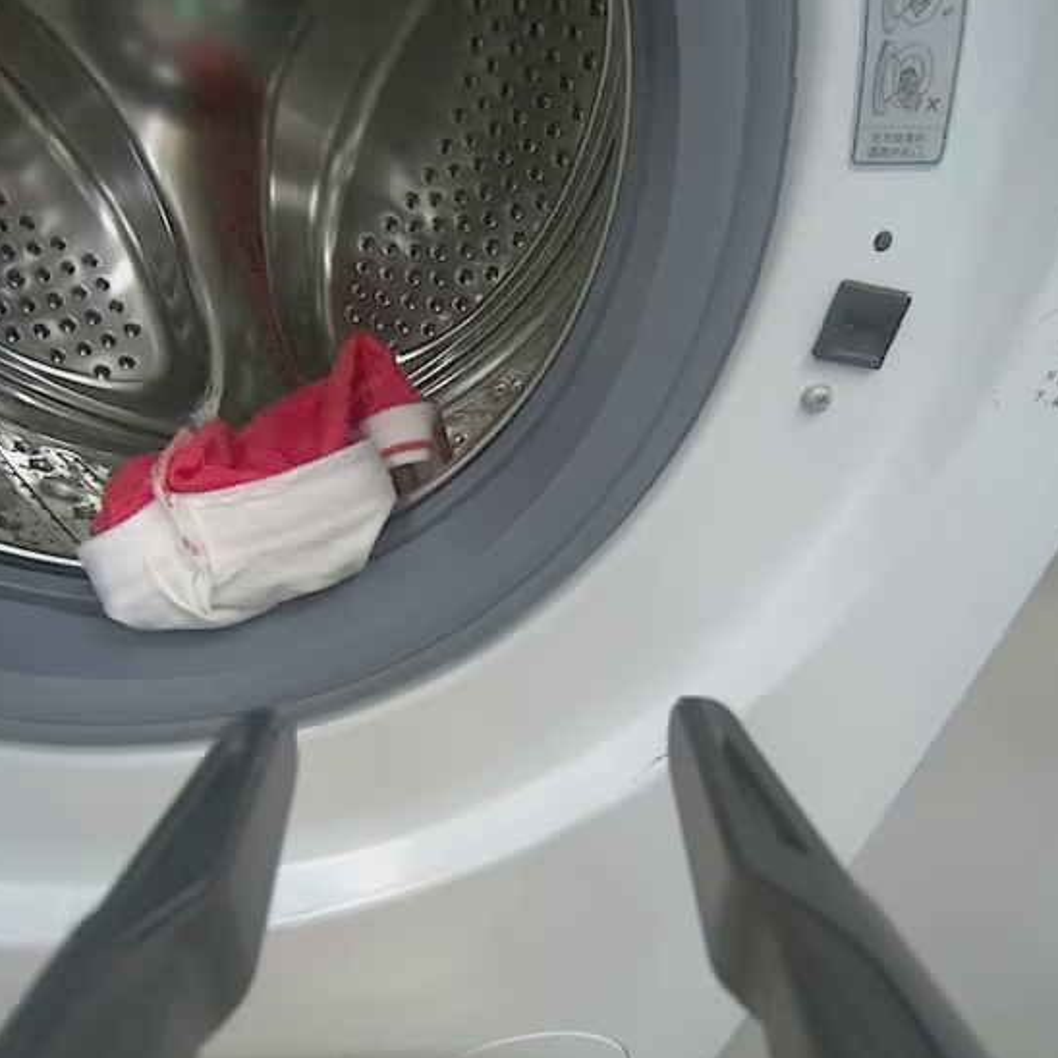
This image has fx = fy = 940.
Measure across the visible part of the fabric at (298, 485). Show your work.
Physical size ≈ 13.4 cm
Edge pixels: (101, 596), (431, 411)
Apparent size = √((431 - 101)² + (596 - 411)²) = 378 px
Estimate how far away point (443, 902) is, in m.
0.339
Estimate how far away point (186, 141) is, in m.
0.518
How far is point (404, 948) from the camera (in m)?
0.353
